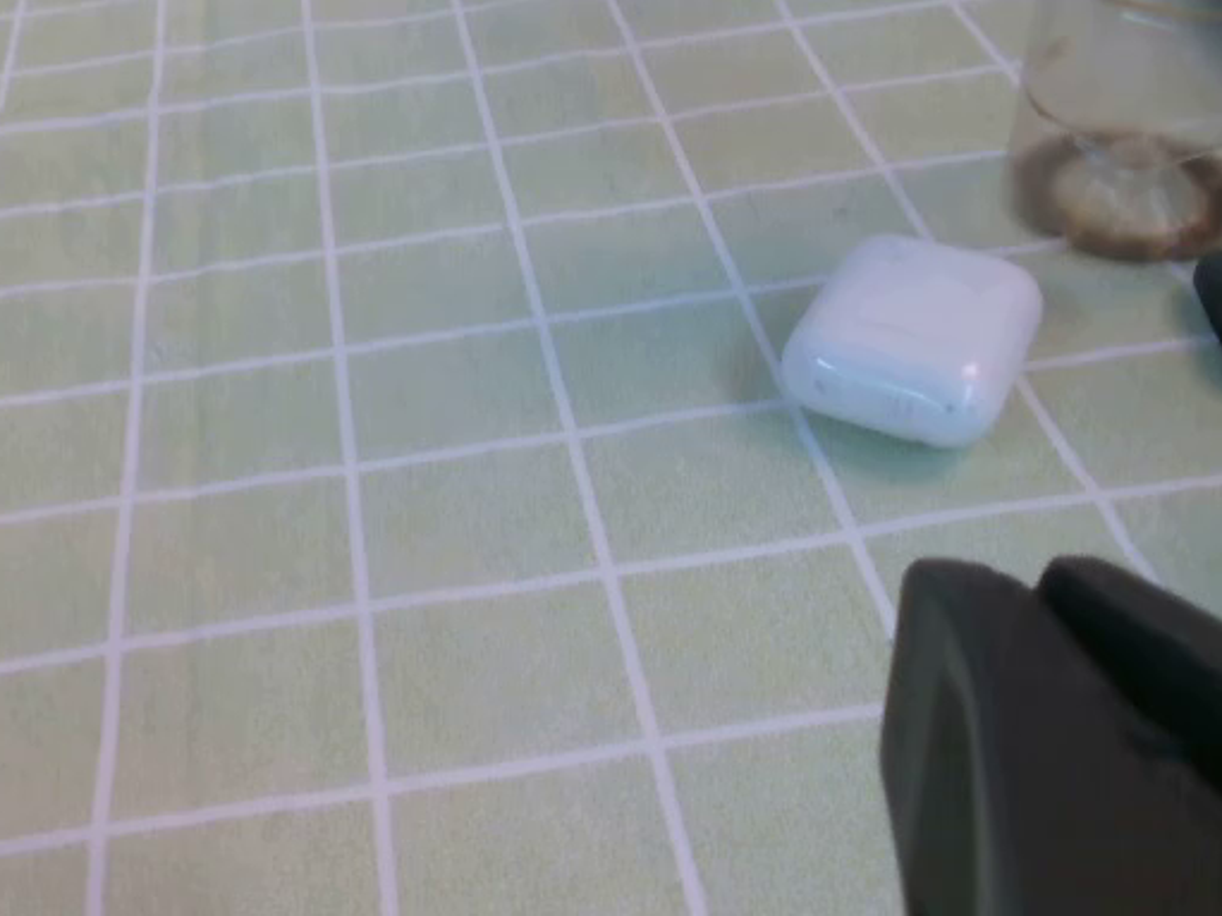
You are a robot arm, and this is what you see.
- For my lab report, what is the width of the white case? Tell me briefly.
- Best guess: 4cm.
